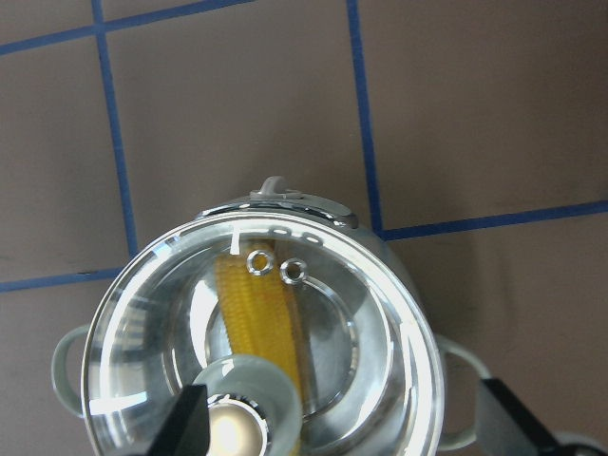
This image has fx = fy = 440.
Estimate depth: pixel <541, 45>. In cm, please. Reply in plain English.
The distance from the camera to pixel <541, 45> is 38 centimeters.
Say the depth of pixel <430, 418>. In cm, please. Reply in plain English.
Along the camera's viewing axis, pixel <430, 418> is 28 centimeters out.
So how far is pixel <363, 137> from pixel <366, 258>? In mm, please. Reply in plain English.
The estimated distance from pixel <366, 258> to pixel <363, 137> is 164 millimeters.
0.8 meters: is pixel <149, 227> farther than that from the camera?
Nope
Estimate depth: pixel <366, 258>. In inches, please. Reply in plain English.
Along the camera's viewing axis, pixel <366, 258> is 11 inches out.
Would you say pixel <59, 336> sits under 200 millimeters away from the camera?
Nope
